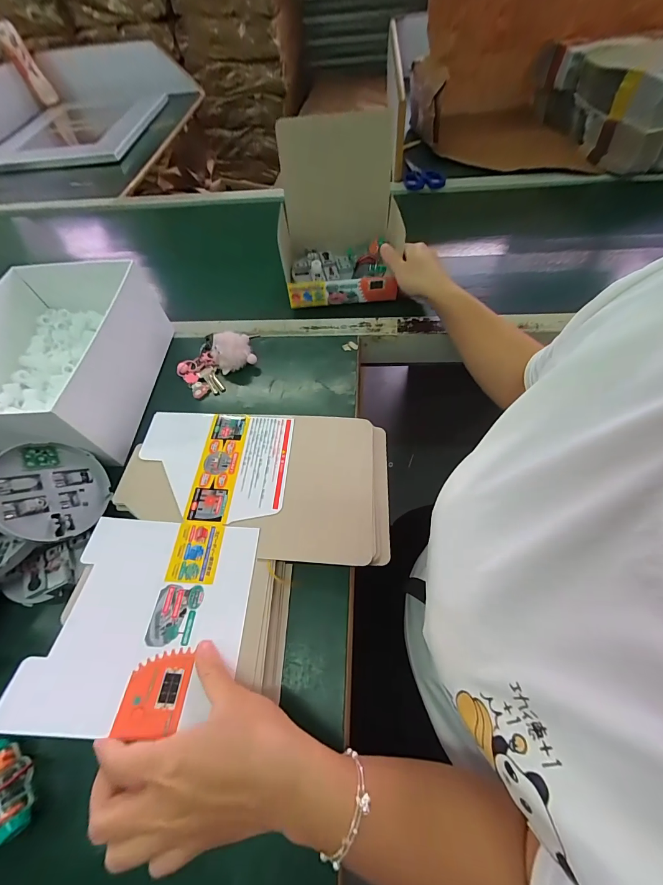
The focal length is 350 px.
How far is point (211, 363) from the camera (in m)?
0.475
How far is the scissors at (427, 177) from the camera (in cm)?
76.6
